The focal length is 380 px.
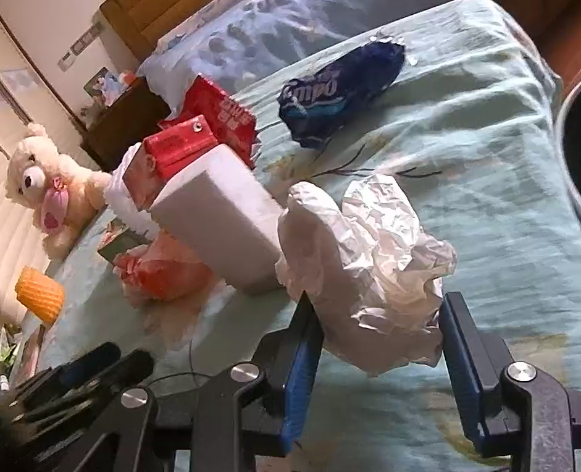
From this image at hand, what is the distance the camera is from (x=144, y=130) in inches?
85.08

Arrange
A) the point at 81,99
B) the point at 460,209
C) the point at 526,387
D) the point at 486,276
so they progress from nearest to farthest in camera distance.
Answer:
the point at 526,387 → the point at 486,276 → the point at 460,209 → the point at 81,99

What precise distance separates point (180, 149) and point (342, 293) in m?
0.168

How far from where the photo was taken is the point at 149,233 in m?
0.314

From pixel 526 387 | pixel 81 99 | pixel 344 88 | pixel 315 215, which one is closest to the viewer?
pixel 526 387

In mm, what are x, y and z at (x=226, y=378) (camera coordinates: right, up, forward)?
(-16, -32, 82)

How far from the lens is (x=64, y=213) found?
57.6 cm

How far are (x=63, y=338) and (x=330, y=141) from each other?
15.42 inches

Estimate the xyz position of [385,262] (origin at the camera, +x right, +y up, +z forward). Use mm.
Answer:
(28, -8, 110)

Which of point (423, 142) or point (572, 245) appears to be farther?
point (423, 142)

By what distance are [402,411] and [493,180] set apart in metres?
0.117

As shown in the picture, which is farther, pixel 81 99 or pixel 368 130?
pixel 81 99

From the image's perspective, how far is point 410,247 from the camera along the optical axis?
0.360 feet

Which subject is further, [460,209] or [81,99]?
[81,99]

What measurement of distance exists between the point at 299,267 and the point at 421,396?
0.229ft

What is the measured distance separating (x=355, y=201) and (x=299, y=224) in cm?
2.7

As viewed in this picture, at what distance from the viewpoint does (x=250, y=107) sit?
1.453 ft

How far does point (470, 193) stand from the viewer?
0.171m

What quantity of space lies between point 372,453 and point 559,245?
11.2cm

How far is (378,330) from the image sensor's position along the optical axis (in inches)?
4.13

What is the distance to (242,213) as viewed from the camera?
17.5 cm

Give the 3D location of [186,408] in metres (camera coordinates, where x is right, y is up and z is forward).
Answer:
(-0.025, -0.039, 0.079)

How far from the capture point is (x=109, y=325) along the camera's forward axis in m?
0.329
